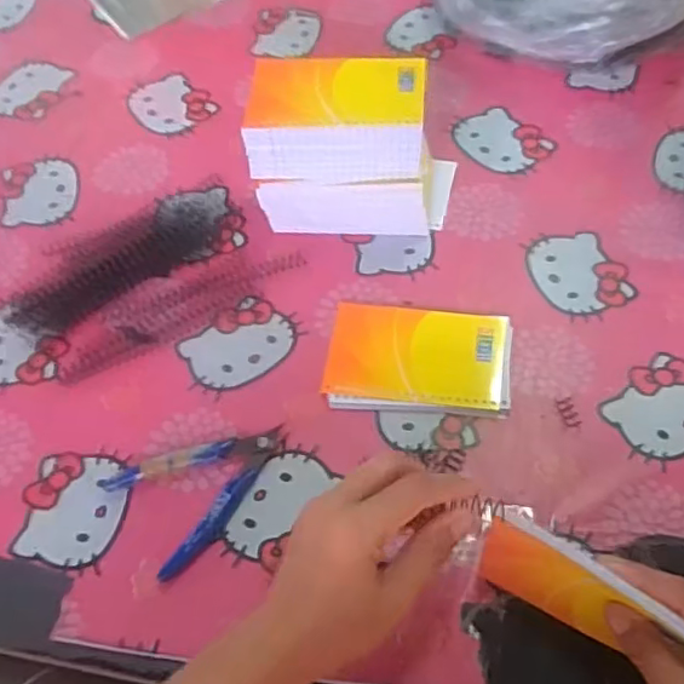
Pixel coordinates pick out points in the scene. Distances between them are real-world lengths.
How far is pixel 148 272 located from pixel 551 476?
14.08 inches

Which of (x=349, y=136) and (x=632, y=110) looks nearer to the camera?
(x=349, y=136)

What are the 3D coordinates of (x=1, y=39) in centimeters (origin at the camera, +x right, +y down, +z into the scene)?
(-35.5, -31.7, 79.8)

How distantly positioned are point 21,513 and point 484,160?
1.531 ft

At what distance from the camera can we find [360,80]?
0.54m

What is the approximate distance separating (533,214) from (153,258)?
0.32 metres

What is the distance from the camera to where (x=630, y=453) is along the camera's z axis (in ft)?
1.52

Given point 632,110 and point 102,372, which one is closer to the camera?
point 102,372

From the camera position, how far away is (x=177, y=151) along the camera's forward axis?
0.67 m

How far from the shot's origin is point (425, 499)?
35.6 cm

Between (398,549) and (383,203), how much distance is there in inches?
11.85

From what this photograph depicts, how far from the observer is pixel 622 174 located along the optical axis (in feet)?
1.98

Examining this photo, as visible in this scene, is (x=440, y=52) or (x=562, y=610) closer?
(x=562, y=610)

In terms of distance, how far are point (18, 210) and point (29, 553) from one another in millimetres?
321

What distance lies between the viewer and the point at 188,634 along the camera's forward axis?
0.44 m

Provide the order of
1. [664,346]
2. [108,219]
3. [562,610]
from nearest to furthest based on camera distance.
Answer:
[562,610] < [664,346] < [108,219]

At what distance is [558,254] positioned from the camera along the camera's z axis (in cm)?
55.7

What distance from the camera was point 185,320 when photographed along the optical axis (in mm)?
567

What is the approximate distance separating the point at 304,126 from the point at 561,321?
0.786ft

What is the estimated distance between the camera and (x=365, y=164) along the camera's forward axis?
0.54m

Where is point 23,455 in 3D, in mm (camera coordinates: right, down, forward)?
(-224, 83, 518)

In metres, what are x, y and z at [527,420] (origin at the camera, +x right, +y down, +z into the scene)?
(0.133, 0.057, 0.483)

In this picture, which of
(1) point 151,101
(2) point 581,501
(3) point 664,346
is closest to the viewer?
(2) point 581,501
